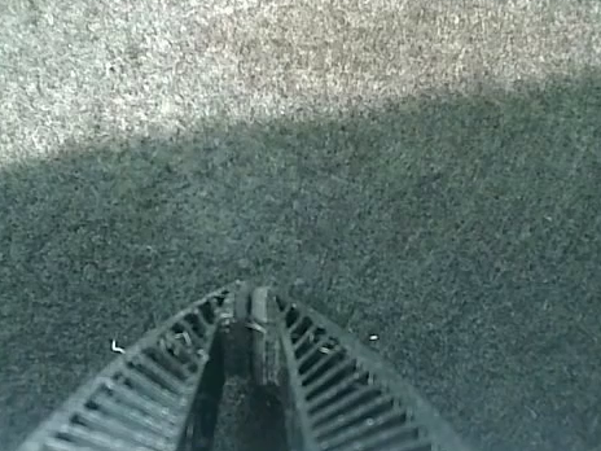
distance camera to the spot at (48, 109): 5.9 inches
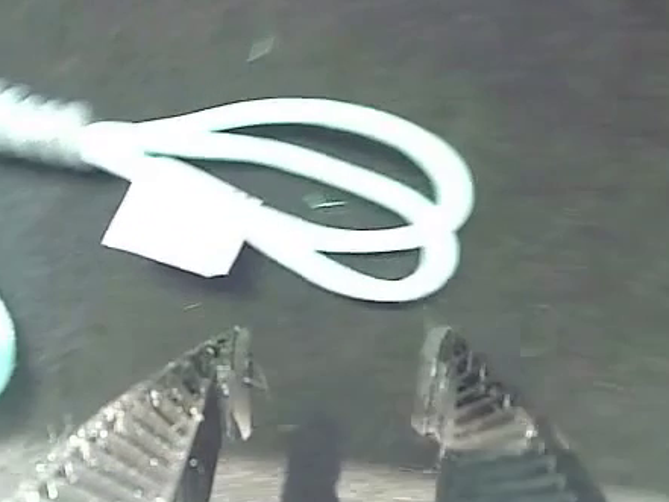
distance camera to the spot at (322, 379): 7.1 inches
